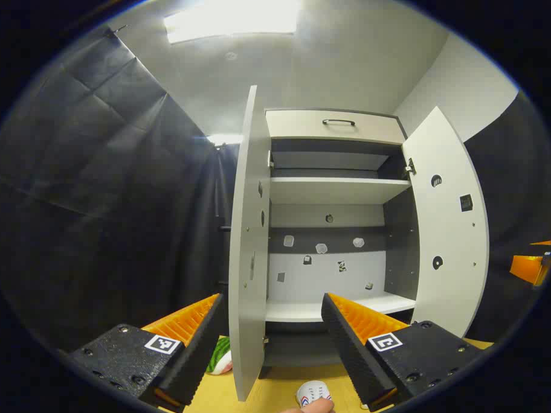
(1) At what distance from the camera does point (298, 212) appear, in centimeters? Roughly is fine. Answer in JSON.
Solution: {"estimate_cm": 76}
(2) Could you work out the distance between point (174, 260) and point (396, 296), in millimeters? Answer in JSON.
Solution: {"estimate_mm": 919}
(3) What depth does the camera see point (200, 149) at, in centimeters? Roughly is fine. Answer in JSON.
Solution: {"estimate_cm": 105}
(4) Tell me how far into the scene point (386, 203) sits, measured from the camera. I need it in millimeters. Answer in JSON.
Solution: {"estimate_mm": 711}
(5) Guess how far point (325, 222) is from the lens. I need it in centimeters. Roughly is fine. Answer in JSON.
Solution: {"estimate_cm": 75}
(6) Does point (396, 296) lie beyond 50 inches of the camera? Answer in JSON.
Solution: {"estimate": false}
